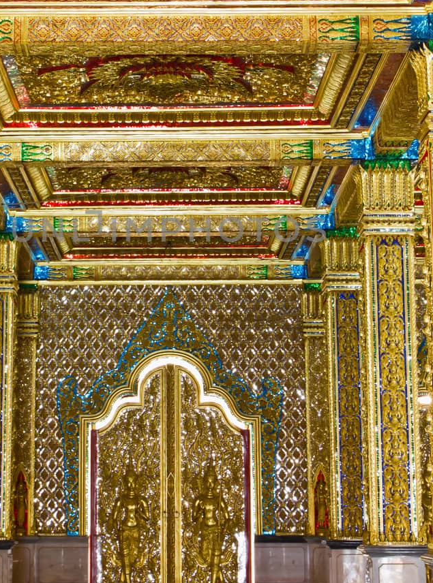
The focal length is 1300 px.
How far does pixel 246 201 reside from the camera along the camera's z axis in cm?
1395

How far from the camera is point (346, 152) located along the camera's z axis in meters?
11.2

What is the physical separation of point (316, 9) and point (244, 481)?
9.23 m

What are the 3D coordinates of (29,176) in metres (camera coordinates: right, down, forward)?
(-1.80, -1.11, 12.49)

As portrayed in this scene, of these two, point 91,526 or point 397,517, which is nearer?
point 397,517

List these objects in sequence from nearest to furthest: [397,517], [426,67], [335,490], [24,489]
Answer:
1. [426,67]
2. [397,517]
3. [335,490]
4. [24,489]

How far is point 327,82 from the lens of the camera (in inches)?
395

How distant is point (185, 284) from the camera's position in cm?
1689

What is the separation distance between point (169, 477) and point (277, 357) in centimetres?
206

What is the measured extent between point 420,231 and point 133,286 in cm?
483

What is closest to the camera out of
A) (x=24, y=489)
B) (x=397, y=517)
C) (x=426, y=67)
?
(x=426, y=67)

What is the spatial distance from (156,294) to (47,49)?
28.1 ft

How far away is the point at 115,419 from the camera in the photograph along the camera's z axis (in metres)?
16.6

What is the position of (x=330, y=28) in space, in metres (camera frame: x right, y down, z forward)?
(0.75, -1.72, 8.51)

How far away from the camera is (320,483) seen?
16.5 metres

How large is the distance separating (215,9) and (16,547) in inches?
377

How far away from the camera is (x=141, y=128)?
439 inches

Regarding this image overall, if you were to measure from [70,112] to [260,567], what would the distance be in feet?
25.0

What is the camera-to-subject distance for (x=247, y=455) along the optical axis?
657 inches

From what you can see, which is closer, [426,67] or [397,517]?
[426,67]

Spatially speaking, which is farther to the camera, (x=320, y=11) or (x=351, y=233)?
(x=351, y=233)

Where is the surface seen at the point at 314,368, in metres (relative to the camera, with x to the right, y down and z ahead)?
(1.20, 0.95, 16.27)

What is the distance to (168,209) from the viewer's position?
46.1 ft
